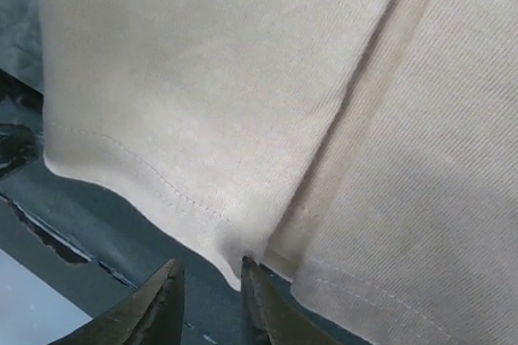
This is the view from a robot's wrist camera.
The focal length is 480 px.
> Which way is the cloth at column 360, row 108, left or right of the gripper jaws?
right
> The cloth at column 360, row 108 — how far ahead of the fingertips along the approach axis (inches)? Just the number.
0.4
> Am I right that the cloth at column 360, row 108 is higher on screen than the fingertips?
yes
